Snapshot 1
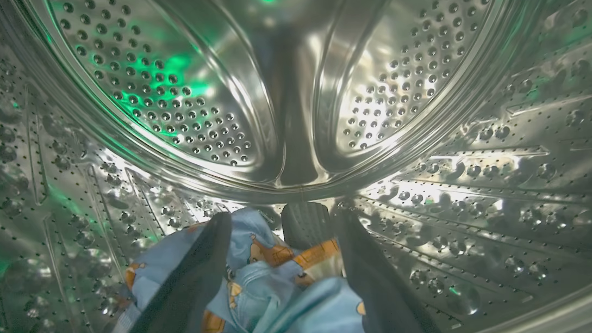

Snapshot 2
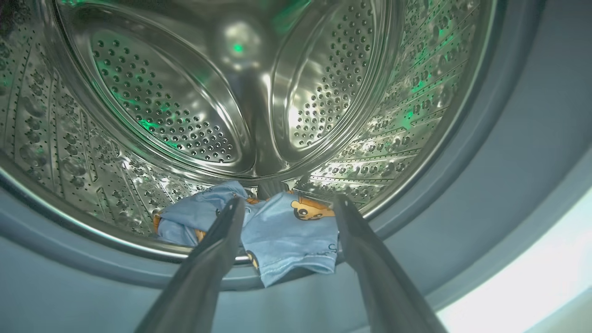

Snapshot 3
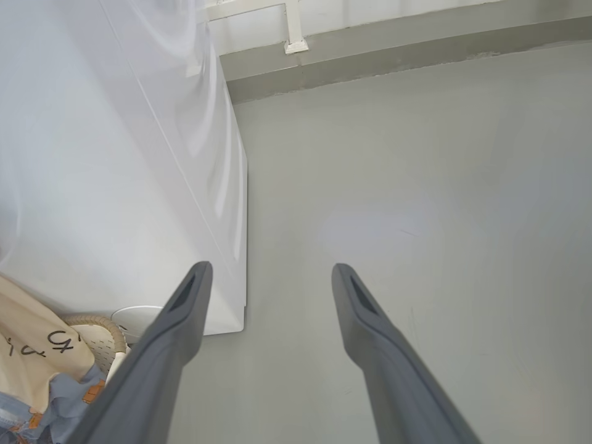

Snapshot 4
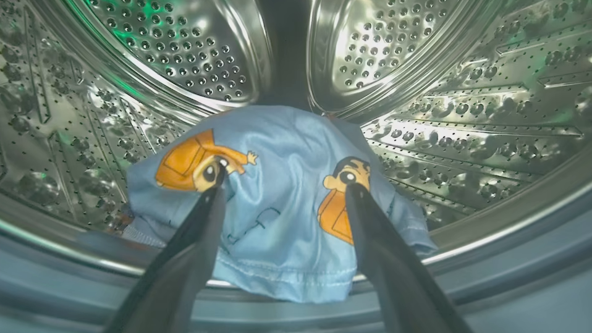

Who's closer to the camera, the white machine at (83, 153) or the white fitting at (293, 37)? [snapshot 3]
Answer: white machine
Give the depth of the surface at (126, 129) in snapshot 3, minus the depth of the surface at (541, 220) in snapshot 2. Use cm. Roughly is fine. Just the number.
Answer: 6
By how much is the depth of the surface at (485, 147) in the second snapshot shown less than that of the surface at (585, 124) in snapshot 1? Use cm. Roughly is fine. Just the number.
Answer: 7
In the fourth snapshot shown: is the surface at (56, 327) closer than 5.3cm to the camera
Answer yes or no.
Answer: No.
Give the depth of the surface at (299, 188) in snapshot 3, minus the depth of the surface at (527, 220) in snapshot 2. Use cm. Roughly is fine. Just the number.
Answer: 44
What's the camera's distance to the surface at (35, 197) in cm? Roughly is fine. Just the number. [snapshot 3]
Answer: 19
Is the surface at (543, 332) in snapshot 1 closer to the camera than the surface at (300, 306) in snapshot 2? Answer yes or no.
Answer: Yes.
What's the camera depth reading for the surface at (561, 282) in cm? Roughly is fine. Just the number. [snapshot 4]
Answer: 14
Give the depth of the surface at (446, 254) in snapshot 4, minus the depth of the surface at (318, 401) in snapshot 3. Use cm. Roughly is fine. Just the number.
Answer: -15
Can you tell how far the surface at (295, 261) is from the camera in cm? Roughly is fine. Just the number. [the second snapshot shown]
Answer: 19
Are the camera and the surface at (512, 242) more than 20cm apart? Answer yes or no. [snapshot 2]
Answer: No.
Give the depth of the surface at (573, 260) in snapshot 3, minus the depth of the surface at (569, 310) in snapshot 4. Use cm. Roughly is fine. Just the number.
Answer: 27
